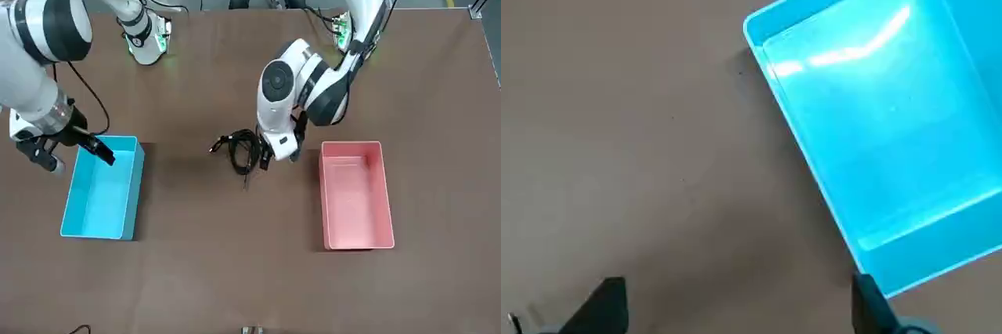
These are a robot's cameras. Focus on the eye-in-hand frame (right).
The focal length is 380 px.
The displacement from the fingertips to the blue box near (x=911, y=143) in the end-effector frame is 0.19 metres to the right, 0.02 metres up and 0.32 metres forward.
